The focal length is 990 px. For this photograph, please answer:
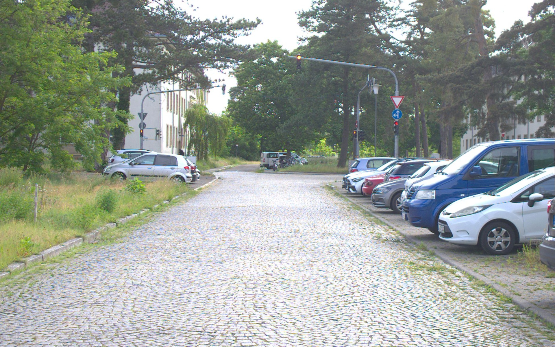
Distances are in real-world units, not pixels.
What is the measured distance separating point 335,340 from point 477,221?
8619 mm

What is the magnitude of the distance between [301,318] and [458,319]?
5.48ft

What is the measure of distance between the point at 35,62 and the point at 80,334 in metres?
31.3

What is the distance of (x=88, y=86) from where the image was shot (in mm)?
40938

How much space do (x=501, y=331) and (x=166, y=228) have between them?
1258cm

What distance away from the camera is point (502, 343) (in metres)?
8.60

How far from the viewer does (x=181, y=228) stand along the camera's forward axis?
21.1 metres

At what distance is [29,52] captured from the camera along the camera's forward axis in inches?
1535

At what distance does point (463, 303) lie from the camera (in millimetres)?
11154

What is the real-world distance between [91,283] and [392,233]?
10552 mm

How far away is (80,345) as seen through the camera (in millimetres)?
8114

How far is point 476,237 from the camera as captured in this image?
16397 millimetres

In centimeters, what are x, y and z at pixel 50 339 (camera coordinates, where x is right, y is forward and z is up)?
(-189, 832, -142)

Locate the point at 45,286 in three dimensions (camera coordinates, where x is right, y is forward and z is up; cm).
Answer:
(-281, 1208, -141)

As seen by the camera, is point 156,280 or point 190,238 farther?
point 190,238

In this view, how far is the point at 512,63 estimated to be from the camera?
42.4 m

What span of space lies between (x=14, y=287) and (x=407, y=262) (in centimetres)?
636

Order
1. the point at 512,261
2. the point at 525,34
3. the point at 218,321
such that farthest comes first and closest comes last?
the point at 525,34 > the point at 512,261 > the point at 218,321

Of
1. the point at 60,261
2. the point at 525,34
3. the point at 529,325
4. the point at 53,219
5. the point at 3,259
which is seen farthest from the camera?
the point at 525,34

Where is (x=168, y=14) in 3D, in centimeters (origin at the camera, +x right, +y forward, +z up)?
(-707, 6564, 1024)

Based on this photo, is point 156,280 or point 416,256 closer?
point 156,280

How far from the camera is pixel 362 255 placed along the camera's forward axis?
16173 millimetres

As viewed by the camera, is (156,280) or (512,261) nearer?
(156,280)
